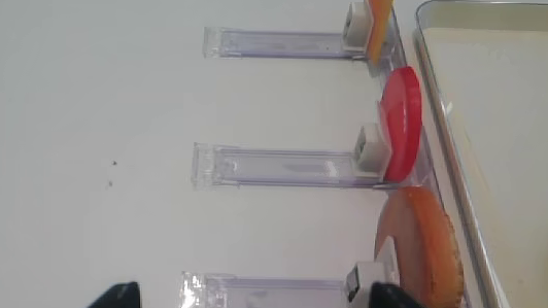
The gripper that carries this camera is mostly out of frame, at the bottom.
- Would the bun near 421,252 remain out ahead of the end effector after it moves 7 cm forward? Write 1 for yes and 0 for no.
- 1
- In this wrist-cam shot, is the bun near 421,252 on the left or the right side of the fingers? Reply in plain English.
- It's right for the bun near 421,252.
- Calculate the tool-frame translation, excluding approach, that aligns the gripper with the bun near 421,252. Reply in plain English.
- Go 8.7 cm right and 5.5 cm down.
